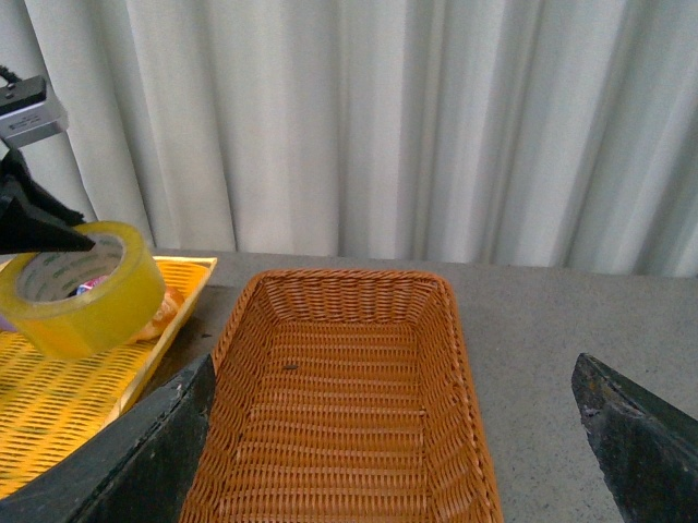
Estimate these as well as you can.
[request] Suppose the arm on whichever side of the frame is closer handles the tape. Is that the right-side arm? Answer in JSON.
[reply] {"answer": "no"}
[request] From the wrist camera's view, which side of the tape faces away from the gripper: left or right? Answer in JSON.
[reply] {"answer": "left"}
